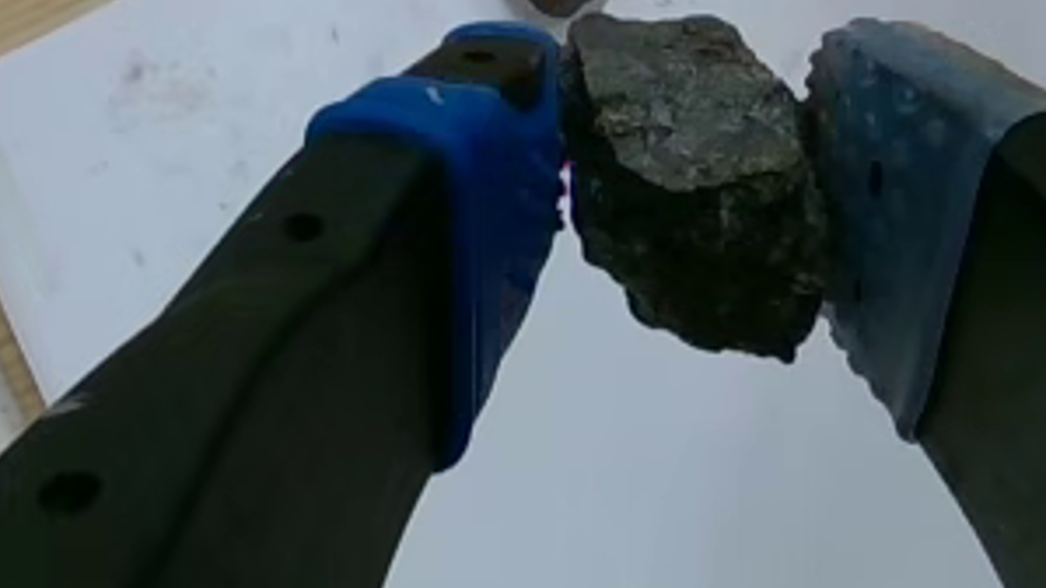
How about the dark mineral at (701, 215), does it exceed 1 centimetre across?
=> Yes
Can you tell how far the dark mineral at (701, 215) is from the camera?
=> Roughly 122 millimetres
